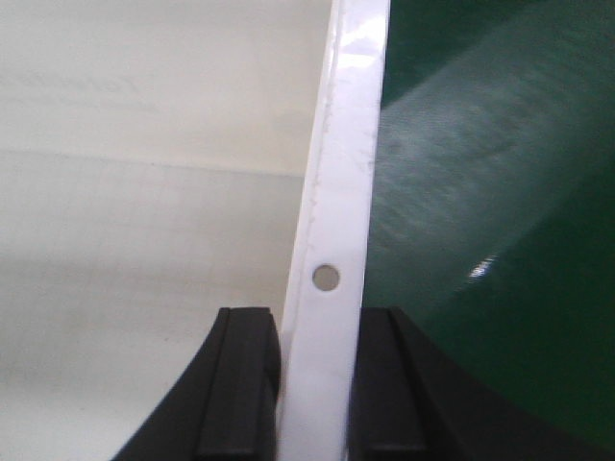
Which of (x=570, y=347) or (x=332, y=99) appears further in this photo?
(x=570, y=347)

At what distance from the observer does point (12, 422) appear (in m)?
0.316

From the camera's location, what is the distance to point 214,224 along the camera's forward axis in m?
0.353

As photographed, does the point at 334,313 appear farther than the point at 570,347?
No

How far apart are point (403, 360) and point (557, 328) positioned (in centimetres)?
30.6

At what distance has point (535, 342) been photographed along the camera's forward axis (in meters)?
0.346

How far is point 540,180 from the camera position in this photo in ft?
1.325

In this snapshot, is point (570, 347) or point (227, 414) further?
point (570, 347)

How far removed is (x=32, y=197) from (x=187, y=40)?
8.72 inches

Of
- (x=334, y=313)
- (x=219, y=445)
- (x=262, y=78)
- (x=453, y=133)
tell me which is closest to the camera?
(x=219, y=445)

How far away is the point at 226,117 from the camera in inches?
11.74

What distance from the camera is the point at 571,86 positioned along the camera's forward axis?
43.9cm

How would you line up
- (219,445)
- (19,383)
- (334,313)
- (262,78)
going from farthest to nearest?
(19,383), (262,78), (334,313), (219,445)

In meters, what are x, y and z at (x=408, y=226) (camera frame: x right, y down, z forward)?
(0.080, 0.006, 0.386)

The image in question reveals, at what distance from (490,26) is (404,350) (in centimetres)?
46.2

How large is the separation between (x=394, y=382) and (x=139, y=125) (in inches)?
11.15

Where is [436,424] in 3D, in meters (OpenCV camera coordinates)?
(0.019, 0.031, 0.073)

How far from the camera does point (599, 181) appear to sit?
40.1 cm

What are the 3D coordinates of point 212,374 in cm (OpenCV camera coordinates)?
(-1.8, 2.9, 8.9)

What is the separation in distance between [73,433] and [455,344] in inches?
10.38

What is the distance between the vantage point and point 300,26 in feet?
0.696

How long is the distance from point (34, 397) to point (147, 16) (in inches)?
10.11

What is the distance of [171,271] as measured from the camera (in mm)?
340
